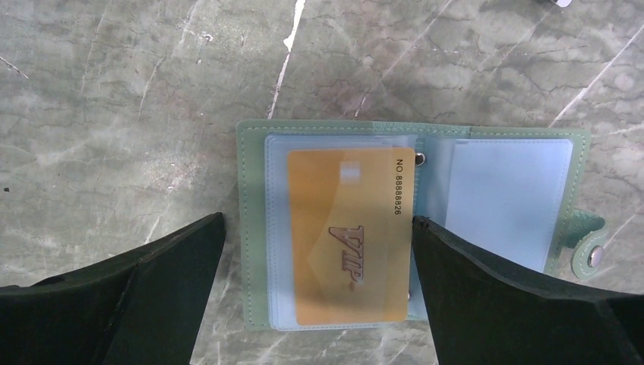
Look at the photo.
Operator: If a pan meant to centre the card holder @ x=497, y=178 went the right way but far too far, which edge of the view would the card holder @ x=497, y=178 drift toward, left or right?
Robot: Left.
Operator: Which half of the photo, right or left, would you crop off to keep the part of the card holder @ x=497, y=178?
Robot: Left.
